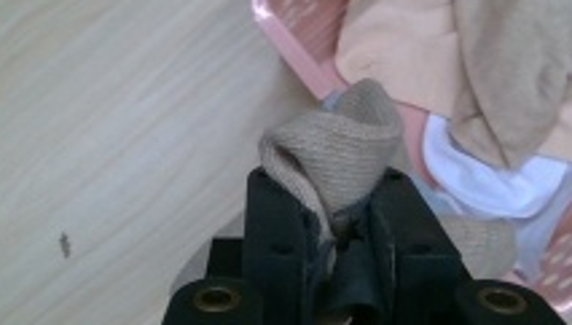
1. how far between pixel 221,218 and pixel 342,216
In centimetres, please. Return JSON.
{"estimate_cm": 25.2}
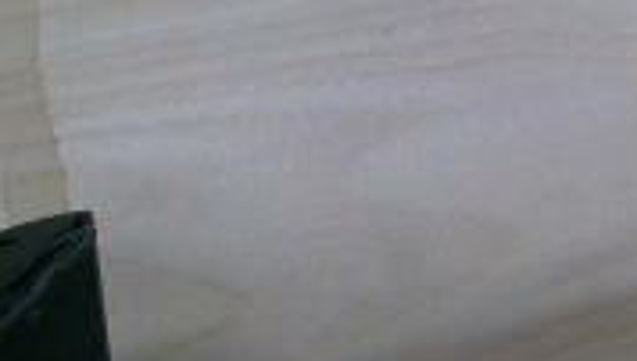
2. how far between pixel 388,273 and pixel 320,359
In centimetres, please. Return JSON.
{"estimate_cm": 1.6}
